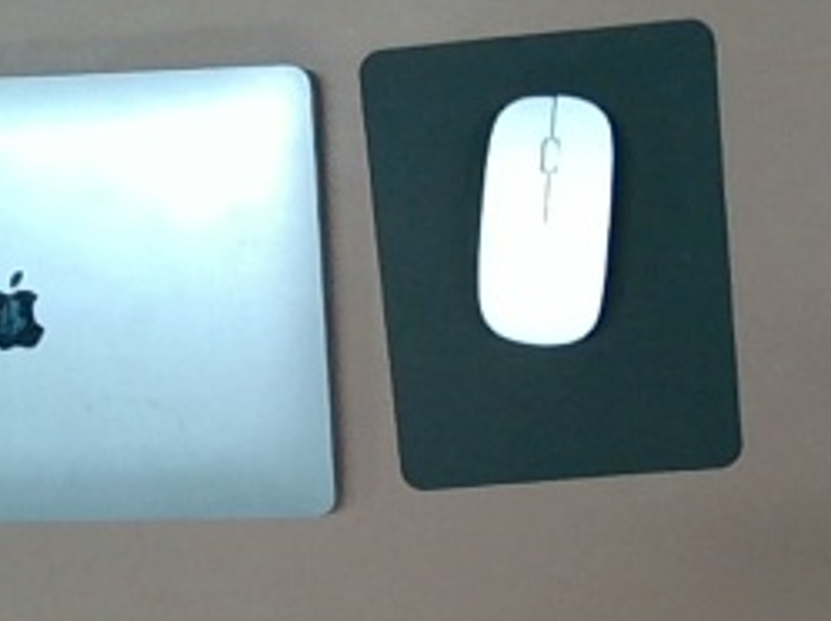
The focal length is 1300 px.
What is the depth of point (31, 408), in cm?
62.8
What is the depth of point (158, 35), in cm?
60.1
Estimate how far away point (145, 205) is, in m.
0.608
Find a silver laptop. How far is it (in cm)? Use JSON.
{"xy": [8, 298], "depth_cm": 61.9}
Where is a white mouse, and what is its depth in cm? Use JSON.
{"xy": [548, 155], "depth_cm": 58.2}
